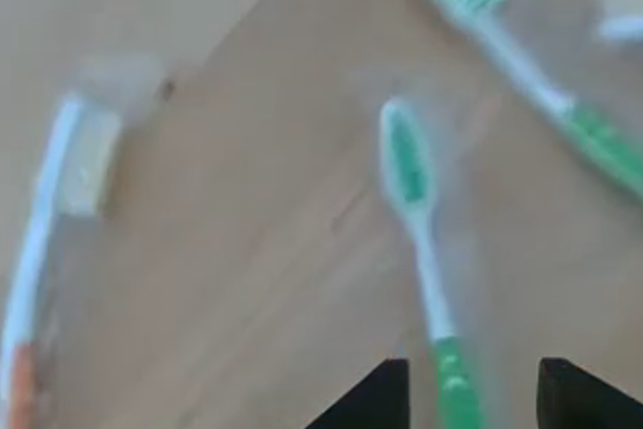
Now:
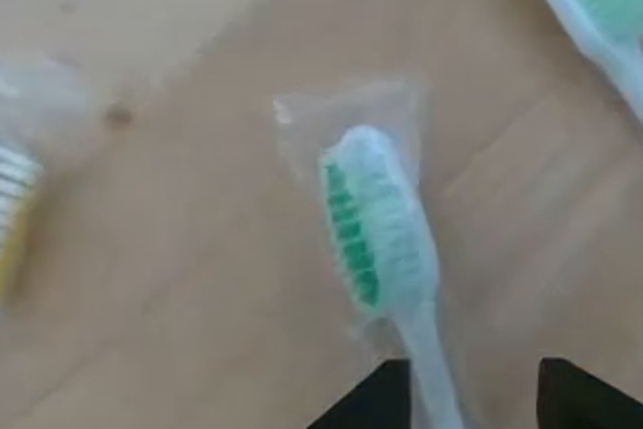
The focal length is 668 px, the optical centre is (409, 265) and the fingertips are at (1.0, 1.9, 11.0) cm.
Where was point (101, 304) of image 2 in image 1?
[169, 208]
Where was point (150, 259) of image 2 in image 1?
[198, 177]
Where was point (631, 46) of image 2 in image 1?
[484, 16]
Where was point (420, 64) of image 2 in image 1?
[357, 42]
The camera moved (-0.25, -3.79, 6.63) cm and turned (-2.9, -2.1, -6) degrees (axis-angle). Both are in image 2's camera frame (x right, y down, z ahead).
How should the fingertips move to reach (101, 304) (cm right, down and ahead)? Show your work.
Same point in image 1: (169, 208)
Lens distortion: small
Corrected for the turn = (169, 208) rotated by (2.9, 2.1, 6) degrees = (204, 151)
Shift in y = 151 - 304 = -153 px
Pixels from centre = 151 - 265 = -114 px
Depth = (focal length * move down - pixels from centre * move ahead) / shift = (668 * (-3.79) - (-114) * 6.63) / (-153) = (-2531.72 - (-755.82)) / (-153) = -1775.9 / (-153) = 11.6 cm
Right of the camera = (x - centre x) * depth / focal length = (101 - 409) * 11.6 / 668 = -5.3 cm
Down from the camera = (y - centre y) * depth / focal length = (304 - 265) * 11.6 / 668 = 0.7 cm
Offset = (right, down, depth) - fingertips = (-5.3, 0.7, 11.6) - (1.0, 1.9, 11.0) = (-6.3, -1.2, 0.6) cm
Between the fingers? no
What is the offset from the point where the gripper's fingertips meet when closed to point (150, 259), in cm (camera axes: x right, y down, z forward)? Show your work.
Same point in image 1: (198, 177)
Lens distortion: small
Corrected for the turn = (198, 177) rotated by (2.9, 2.1, 6) degrees = (235, 123)
Shift in y = 123 - 259 = -136 px
Pixels from centre = 123 - 265 = -142 px
Depth = (focal length * move down - pixels from centre * move ahead) / shift = (668 * (-3.79) - (-142) * 6.63) / (-136) = (-2531.72 - (-941.46)) / (-136) = -1590.26 / (-136) = 11.7 cm
Right of the camera = (x - centre x) * depth / focal length = (150 - 409) * 11.7 / 668 = -4.5 cm
Down from the camera = (y - centre y) * depth / focal length = (259 - 265) * 11.7 / 668 = -0.1 cm
Offset = (right, down, depth) - fingertips = (-4.5, -0.1, 11.7) - (1.0, 1.9, 11.0) = (-5.5, -2.0, 0.7) cm
Between the fingers? no
